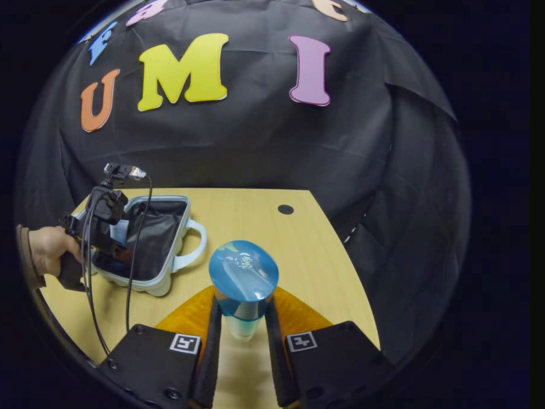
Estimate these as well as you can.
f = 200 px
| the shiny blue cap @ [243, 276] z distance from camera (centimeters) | 8.4 |
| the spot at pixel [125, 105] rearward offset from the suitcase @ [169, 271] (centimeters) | 16.9 |
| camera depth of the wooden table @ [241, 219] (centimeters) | 61.4 |
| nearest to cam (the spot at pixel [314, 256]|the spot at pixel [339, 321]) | spot at pixel [339, 321] |
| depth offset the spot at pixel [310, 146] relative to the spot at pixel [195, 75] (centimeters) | 22.5 |
